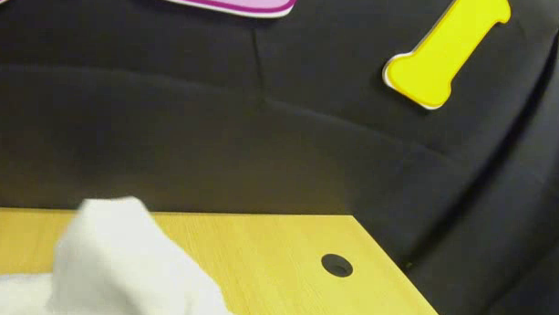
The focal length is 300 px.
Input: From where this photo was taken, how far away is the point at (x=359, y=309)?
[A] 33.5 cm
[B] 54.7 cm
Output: A
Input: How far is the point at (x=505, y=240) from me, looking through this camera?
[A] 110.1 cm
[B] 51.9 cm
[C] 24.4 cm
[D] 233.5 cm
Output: B
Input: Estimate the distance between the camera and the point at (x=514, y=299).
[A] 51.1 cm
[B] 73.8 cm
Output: A
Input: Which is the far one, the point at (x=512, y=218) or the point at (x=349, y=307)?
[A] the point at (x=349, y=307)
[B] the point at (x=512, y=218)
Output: B
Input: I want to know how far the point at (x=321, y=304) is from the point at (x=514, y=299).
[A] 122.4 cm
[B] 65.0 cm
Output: B
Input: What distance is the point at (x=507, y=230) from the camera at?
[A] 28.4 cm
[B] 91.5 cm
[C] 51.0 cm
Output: C
